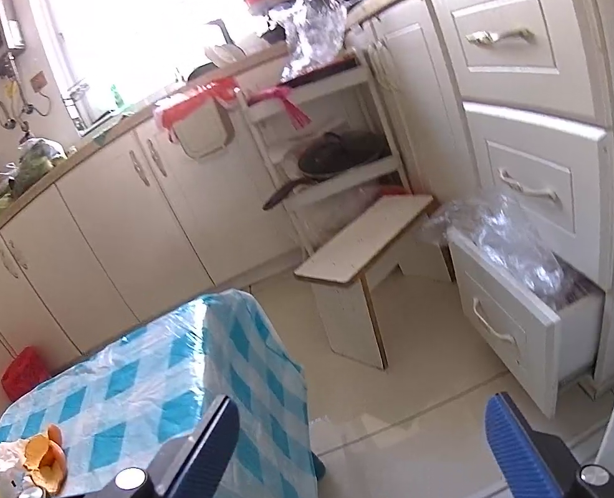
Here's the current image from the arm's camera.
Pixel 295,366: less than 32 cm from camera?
no

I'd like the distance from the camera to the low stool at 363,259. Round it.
About 80 cm.

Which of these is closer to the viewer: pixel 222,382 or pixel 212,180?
Pixel 222,382 is closest.

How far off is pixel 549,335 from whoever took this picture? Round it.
That's 42 cm.

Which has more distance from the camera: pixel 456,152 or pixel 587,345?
Pixel 456,152 is more distant.

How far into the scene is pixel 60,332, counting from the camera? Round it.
Its depth is about 141 cm.

